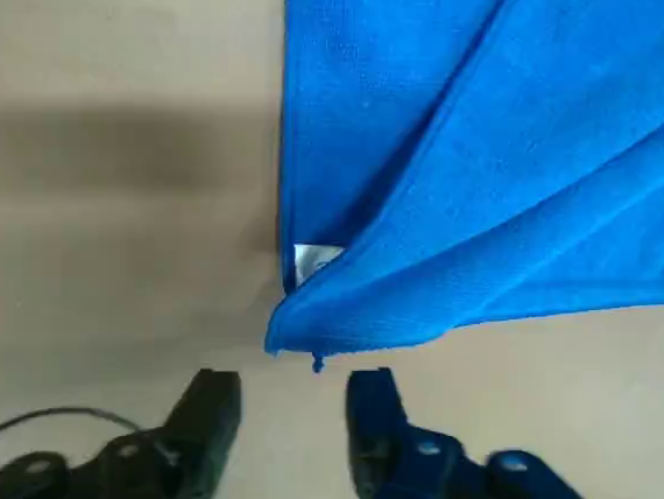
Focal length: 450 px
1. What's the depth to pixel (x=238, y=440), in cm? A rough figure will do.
24cm
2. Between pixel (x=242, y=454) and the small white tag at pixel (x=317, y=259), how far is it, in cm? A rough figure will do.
13cm
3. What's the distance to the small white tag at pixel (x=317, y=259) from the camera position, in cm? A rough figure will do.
20cm
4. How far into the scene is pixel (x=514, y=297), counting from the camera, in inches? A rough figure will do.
10in
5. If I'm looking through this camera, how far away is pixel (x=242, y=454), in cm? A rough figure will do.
25cm
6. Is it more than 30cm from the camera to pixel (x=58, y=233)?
no
